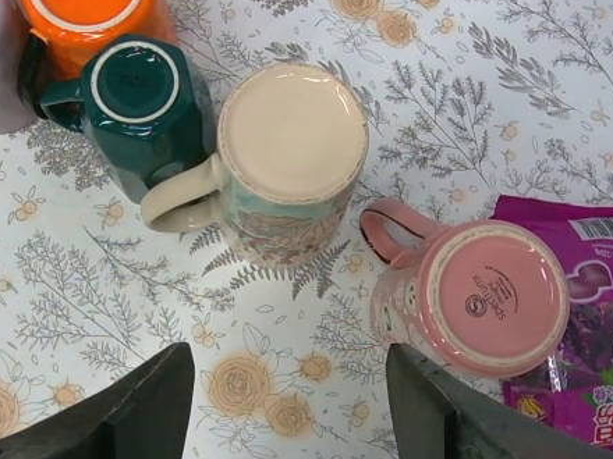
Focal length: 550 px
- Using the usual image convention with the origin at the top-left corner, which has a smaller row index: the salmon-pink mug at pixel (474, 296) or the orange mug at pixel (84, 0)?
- The orange mug.
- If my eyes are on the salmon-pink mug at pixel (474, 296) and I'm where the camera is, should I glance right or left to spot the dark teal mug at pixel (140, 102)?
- Left.
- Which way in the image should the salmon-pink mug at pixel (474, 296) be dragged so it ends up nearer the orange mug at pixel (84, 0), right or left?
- Left.
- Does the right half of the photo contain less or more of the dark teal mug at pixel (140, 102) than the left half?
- Less.
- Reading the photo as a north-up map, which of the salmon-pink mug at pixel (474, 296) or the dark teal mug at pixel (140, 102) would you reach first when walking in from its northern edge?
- The dark teal mug.
